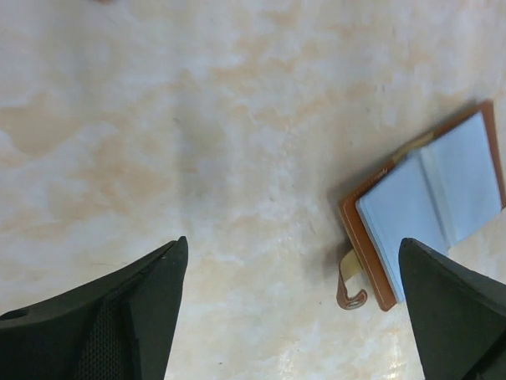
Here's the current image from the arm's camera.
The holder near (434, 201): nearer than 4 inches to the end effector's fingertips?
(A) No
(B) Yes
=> (A)
